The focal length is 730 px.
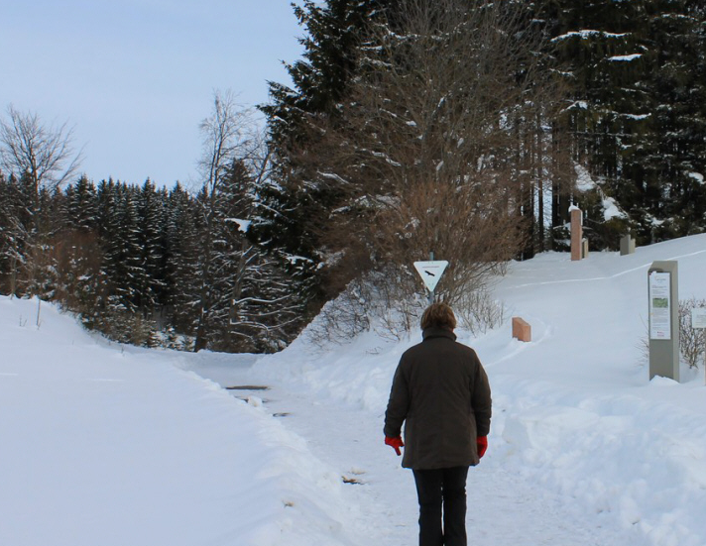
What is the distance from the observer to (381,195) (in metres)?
21.4

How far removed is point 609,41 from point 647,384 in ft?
69.6

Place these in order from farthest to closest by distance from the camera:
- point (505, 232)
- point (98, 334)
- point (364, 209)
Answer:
point (98, 334) > point (364, 209) > point (505, 232)

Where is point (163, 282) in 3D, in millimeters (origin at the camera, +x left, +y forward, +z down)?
(19004, 73275, 999)

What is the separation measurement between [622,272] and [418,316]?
7135 millimetres

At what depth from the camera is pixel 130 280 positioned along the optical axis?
6868 cm

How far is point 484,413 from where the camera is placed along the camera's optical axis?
5.19 m

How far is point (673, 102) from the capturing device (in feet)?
104

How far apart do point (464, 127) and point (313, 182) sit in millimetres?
5571

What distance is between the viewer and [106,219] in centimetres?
7016

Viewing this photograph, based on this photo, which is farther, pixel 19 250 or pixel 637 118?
pixel 19 250

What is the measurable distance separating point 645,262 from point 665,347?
1320 cm

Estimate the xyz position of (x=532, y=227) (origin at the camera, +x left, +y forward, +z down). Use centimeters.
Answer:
(-734, 2968, -186)

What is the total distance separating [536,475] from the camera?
7640mm

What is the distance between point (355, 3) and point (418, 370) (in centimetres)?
2421

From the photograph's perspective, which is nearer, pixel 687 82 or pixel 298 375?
pixel 298 375

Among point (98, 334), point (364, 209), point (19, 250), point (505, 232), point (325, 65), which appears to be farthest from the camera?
point (19, 250)

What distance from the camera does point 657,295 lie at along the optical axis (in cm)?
960

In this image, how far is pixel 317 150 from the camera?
23372 mm

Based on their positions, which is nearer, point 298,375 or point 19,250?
point 298,375

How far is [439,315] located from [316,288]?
21.7 metres

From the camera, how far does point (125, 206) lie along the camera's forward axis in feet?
242

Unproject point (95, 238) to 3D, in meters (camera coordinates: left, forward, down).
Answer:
(19.34, 55.16, -2.60)
